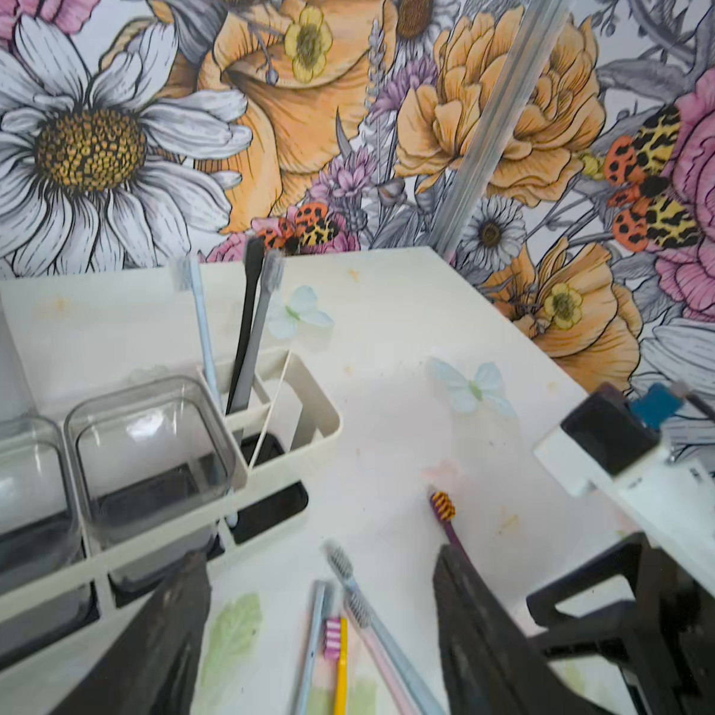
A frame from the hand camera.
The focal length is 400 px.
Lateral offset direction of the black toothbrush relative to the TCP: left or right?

left

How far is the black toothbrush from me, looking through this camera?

about 0.230 metres

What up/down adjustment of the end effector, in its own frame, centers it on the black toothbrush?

up: 0.019 metres

